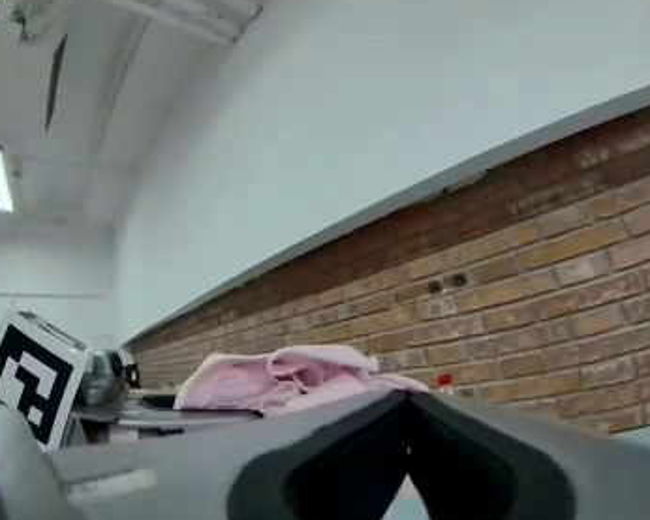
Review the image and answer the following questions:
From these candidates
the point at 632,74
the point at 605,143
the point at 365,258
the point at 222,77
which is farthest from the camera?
the point at 222,77

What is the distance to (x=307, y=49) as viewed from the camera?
36.40 inches

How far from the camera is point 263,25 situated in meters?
1.21

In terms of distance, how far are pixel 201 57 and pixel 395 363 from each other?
7.559 feet

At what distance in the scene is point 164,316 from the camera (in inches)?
73.75

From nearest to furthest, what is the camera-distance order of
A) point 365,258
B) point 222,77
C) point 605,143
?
point 605,143 → point 365,258 → point 222,77

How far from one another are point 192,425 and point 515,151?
662 millimetres

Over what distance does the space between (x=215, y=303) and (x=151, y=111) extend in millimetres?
1811

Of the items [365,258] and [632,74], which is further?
[365,258]

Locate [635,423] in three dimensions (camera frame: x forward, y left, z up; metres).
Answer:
(0.320, -0.621, -0.368)

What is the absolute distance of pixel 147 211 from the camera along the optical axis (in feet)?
7.80

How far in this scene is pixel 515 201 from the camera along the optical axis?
54.3 centimetres

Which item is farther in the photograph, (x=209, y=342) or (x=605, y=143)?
(x=209, y=342)

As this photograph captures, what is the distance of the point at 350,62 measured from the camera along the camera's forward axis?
0.76 metres

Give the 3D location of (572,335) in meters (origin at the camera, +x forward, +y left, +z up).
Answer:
(0.445, -0.511, -0.170)

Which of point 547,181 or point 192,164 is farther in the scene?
point 192,164

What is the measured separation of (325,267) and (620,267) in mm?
837

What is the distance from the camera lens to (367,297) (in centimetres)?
84.7

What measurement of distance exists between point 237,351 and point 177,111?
1826 mm

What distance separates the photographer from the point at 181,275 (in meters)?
1.61

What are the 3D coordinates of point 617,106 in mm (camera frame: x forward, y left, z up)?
(308, -527, 299)

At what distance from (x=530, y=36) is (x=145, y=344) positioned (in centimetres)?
374.4

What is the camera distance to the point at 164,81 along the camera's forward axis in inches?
76.37
